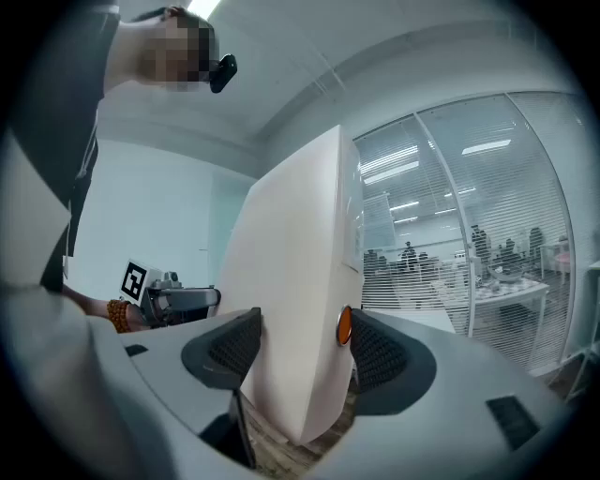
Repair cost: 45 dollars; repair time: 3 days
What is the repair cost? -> 45 dollars
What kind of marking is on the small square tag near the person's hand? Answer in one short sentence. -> It has a black and white blocky pattern, like a fiducial marker.
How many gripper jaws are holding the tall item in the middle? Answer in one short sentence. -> There are two gripper jaws.
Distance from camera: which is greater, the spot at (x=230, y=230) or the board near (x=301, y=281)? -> the spot at (x=230, y=230)
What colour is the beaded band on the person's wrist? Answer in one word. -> Orange
